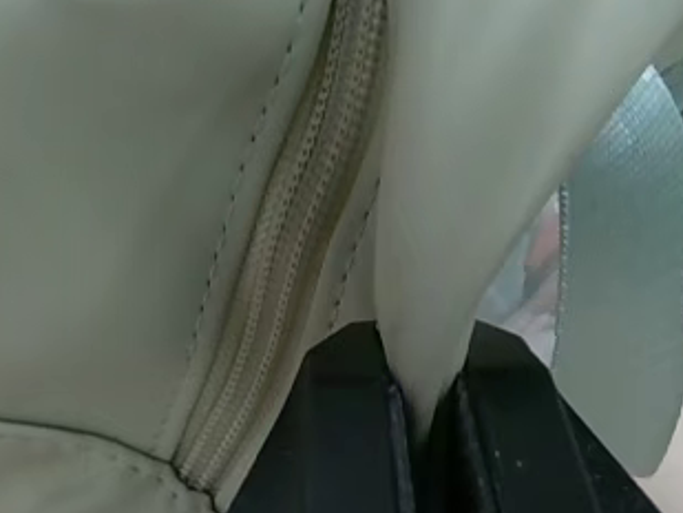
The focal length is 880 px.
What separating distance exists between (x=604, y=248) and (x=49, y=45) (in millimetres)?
69

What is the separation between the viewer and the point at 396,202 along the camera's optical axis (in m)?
0.081

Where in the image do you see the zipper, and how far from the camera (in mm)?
(303, 144), 101 mm

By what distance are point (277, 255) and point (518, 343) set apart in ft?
0.117

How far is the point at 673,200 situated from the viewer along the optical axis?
107 millimetres

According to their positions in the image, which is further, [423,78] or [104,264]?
[104,264]

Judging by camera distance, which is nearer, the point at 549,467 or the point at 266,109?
the point at 549,467

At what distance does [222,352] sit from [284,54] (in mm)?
38

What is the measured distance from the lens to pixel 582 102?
2.99 inches

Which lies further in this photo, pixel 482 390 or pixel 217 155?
pixel 217 155

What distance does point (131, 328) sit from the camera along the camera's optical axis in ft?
0.364

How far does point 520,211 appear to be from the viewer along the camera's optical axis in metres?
0.075

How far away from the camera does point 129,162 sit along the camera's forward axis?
10.3 centimetres

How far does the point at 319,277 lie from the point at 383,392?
0.113 ft

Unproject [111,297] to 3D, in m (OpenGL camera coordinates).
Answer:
(-0.029, -0.005, -0.109)

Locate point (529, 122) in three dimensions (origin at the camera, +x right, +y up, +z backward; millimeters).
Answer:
(16, 11, -76)

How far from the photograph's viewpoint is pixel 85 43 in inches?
3.85

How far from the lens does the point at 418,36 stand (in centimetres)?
8.2
